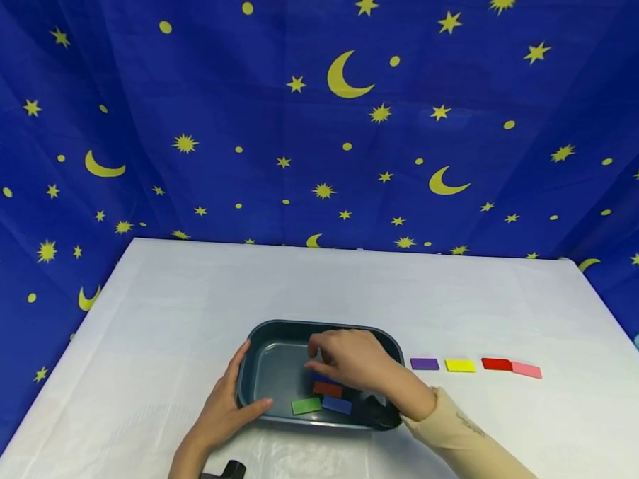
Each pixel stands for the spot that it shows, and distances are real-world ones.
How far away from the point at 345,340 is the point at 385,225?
0.35m

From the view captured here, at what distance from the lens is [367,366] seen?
0.41m

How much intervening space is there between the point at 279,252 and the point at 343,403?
365 millimetres

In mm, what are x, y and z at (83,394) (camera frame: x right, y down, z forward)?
(-371, 272, 497)

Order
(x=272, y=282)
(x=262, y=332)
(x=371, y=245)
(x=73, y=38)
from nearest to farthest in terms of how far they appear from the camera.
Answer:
(x=73, y=38), (x=262, y=332), (x=272, y=282), (x=371, y=245)

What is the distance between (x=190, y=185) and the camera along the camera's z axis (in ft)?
2.01

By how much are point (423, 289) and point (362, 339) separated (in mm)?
312

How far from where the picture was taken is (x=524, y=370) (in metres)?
0.60

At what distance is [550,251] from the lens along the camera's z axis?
0.79 meters

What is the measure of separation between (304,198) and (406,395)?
0.42m

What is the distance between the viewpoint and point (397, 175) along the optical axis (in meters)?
0.62

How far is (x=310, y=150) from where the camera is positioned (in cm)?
58.5

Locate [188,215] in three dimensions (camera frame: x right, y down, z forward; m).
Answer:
(-0.272, -0.056, 0.672)

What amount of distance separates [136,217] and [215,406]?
18.75 inches

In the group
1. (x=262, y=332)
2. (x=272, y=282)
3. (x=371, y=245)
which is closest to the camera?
(x=262, y=332)

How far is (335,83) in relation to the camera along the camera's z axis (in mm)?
489

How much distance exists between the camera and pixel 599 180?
0.64 m

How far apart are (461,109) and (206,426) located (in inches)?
24.35

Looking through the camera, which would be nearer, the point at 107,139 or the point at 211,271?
the point at 107,139

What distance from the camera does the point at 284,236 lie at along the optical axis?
752mm

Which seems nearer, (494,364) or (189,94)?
(189,94)

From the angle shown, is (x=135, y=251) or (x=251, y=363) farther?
(x=135, y=251)

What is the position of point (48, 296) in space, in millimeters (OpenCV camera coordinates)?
(-439, 104, 505)
